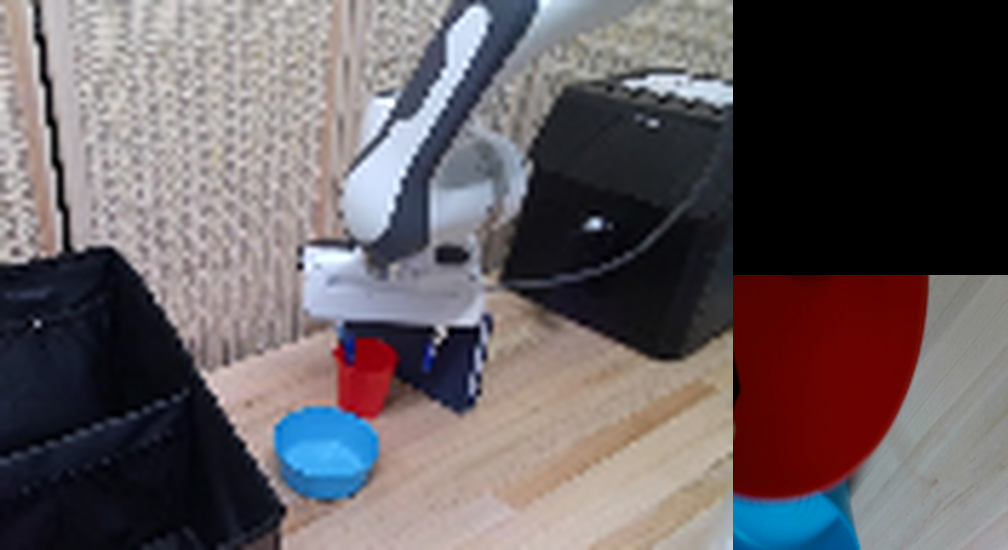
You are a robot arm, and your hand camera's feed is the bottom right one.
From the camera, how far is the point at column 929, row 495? about 0.200 m
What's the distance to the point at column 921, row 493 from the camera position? about 0.198 m
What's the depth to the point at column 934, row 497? about 0.201 m
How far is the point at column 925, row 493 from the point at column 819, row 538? about 0.082 m
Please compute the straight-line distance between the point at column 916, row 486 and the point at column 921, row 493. about 0.007 m
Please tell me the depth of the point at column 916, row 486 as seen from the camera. about 0.195 m
